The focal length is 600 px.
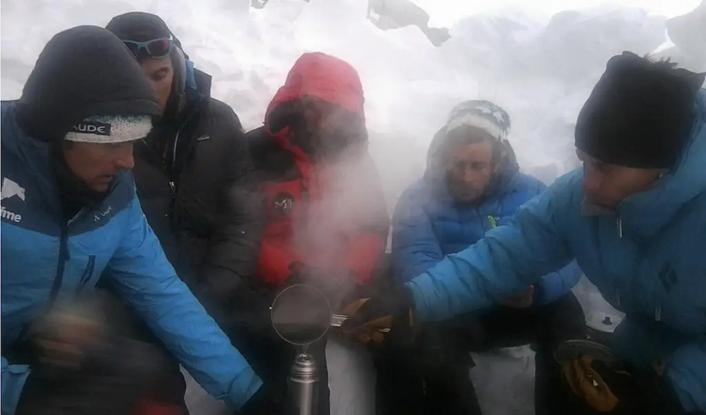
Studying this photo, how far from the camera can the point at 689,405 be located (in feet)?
3.69

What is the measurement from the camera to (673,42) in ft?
8.14

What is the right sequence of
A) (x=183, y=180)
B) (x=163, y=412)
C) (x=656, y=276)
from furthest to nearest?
(x=183, y=180)
(x=656, y=276)
(x=163, y=412)

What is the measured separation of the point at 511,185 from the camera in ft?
5.92

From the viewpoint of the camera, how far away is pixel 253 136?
6.01 ft

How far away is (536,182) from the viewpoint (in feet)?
6.08

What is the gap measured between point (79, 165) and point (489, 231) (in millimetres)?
914

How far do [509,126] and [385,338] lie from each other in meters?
0.82

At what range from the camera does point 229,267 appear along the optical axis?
161cm

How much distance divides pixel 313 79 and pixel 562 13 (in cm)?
136

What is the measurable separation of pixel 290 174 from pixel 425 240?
441 millimetres

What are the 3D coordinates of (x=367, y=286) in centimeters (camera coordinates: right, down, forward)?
(4, 22, 167)

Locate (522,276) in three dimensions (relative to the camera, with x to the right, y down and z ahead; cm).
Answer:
(41, 17, 145)

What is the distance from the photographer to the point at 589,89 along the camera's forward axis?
2377mm

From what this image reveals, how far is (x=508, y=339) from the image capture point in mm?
1681

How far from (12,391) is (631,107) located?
1.11 meters

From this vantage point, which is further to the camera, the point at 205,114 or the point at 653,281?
the point at 205,114

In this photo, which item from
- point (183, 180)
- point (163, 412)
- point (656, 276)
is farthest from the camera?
point (183, 180)

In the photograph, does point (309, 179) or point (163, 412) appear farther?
point (309, 179)

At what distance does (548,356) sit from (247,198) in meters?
0.91

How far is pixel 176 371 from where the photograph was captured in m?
1.17

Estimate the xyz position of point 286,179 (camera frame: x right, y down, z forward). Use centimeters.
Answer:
(-20, -8, 178)

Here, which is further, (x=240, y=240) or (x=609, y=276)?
(x=240, y=240)
